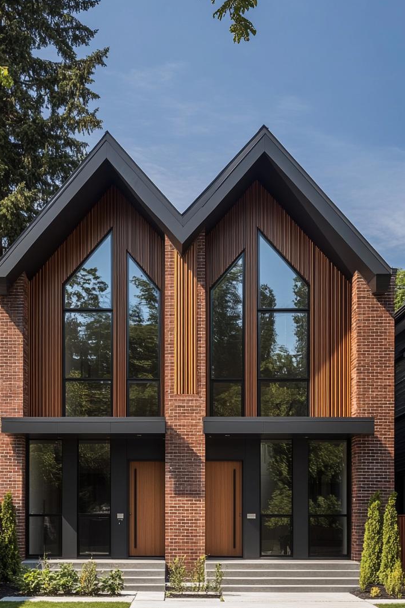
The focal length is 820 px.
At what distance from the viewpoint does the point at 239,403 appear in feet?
60.6

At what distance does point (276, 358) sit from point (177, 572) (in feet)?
17.0

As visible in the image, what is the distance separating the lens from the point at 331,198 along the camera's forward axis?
57.5 ft

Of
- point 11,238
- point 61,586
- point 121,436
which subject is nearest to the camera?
point 61,586

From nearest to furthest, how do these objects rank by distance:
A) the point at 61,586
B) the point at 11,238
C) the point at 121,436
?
the point at 61,586, the point at 121,436, the point at 11,238

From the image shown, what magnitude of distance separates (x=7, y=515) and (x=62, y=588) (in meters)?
2.58

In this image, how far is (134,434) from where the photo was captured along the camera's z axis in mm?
17888

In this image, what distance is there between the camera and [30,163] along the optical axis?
24948mm

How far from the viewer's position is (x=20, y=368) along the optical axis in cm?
1805

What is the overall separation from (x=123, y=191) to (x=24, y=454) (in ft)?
21.0

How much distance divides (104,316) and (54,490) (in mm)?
4089

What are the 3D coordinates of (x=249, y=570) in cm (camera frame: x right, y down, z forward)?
(98, 553, 1702)

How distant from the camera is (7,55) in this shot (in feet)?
84.4

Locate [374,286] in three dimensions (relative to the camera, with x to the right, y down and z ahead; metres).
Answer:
(3.70, -0.38, 17.78)

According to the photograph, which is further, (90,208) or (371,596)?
(90,208)

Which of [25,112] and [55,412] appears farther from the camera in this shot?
[25,112]

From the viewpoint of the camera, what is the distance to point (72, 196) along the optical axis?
17.6m

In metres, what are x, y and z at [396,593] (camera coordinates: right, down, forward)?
(3.72, 5.55, 15.72)

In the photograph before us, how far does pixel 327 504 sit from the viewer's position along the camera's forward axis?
18.2m

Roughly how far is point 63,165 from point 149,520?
38.5 feet

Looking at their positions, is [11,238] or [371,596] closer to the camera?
[371,596]

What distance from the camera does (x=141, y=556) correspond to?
60.0ft

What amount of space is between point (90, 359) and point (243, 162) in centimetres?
563
